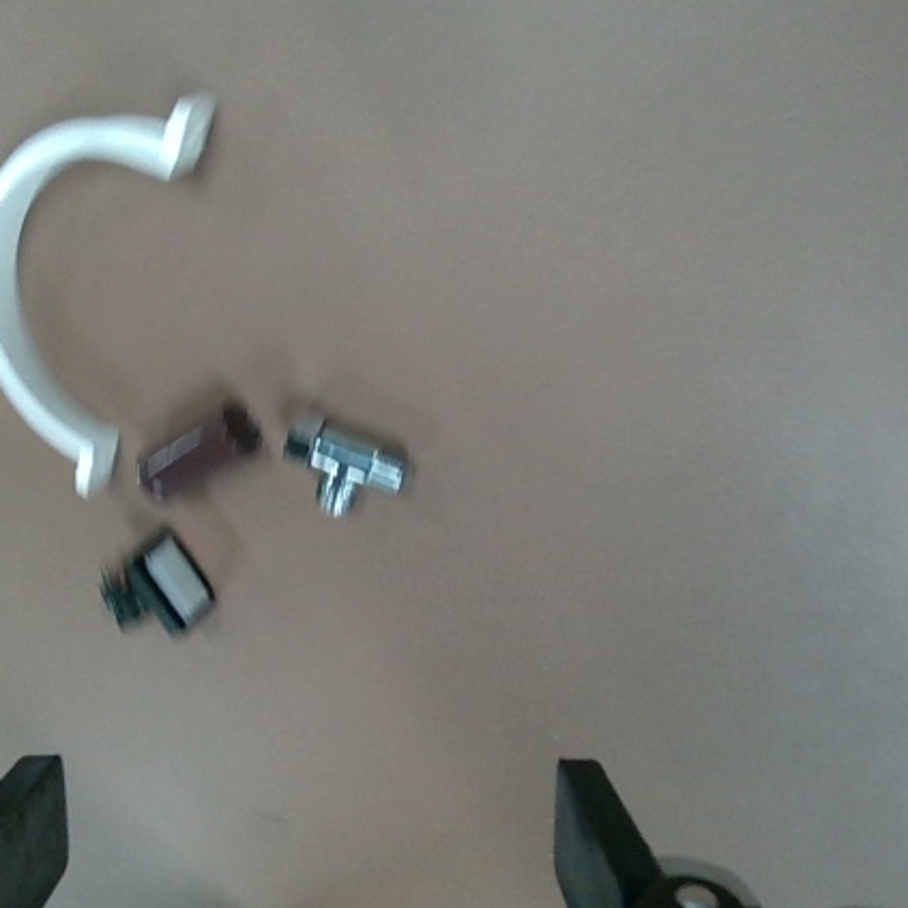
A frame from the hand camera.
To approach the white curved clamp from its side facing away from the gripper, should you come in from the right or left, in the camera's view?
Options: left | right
left

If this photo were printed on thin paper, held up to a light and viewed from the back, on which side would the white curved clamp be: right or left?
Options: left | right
right

